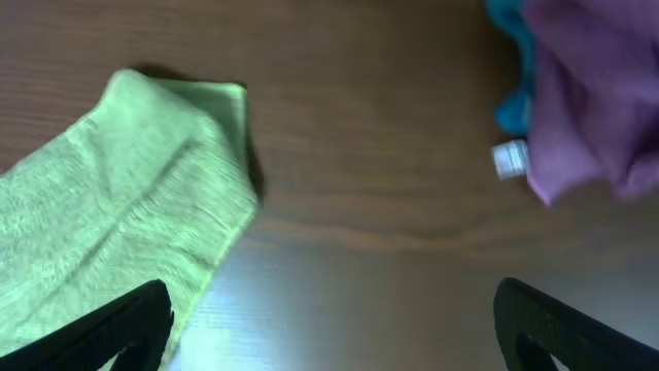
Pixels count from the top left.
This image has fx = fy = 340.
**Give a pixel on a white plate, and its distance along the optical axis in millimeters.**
I can't see the white plate here.

**Point to the white tag.**
511,158

